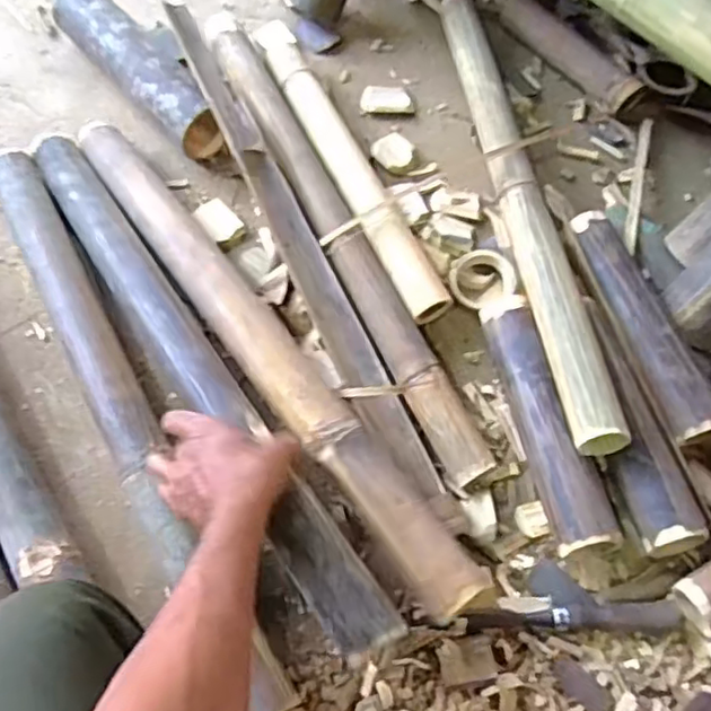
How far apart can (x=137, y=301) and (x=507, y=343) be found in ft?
1.227

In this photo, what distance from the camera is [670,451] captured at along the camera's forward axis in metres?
0.679

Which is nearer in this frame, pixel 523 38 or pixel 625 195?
pixel 625 195

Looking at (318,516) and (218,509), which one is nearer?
(218,509)

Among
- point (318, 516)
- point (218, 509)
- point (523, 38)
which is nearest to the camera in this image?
point (218, 509)

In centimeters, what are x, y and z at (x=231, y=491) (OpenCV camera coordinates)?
(-9.0, 9.9, 52.1)

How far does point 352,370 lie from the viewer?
2.381ft

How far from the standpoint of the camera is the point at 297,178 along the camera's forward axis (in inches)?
31.85

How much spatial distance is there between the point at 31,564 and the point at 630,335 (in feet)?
1.959

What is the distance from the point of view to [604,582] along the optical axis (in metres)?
0.666

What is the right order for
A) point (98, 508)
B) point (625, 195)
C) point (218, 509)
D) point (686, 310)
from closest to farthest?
point (218, 509) → point (98, 508) → point (686, 310) → point (625, 195)

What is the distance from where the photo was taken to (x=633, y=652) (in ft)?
2.081

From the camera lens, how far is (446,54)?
0.969m

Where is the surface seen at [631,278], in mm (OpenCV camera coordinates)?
(287, -80, 745)

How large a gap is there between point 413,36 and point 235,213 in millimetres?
381

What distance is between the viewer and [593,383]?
652 millimetres

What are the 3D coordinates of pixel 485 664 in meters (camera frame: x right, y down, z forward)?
(0.113, 0.268, 0.622)

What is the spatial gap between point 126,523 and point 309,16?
67.8cm

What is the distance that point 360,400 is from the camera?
0.714 metres

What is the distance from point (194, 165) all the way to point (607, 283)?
49.0 cm

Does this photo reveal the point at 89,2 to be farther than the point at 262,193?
Yes

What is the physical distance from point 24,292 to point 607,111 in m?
0.735

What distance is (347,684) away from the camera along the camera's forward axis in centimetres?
62.0
